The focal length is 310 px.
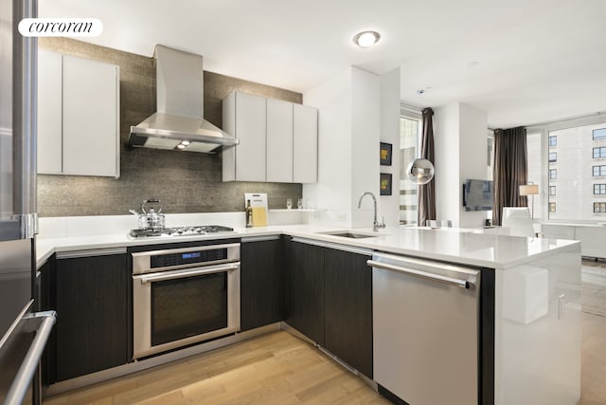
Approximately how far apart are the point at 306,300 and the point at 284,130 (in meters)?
1.73

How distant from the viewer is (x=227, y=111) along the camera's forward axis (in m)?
3.08

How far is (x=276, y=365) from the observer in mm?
2256

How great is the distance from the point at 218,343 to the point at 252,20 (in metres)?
2.55

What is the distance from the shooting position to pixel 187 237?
7.62ft

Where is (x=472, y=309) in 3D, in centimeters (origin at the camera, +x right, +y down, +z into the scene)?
(75, 48, 136)

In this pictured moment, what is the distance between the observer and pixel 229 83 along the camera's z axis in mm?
3285

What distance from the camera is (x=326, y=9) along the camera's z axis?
217cm

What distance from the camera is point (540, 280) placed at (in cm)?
143

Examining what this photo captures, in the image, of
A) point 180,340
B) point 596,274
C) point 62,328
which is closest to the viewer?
point 62,328

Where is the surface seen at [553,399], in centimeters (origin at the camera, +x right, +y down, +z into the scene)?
(128, 100, 156)

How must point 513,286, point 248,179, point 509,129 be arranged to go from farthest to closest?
point 509,129 > point 248,179 > point 513,286

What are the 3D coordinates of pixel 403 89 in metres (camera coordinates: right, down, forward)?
(1.41, -1.57, 4.27)

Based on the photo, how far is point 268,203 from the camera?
11.6 ft

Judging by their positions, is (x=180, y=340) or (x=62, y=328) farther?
(x=180, y=340)

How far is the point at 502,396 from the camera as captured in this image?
1271mm

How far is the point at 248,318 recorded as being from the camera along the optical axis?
2.61m

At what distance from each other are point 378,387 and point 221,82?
3.05m

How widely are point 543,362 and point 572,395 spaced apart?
52 centimetres

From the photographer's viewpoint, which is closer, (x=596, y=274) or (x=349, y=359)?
(x=349, y=359)

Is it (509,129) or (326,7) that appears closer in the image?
(326,7)

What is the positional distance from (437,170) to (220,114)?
4020 mm

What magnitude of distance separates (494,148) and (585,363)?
5836 millimetres
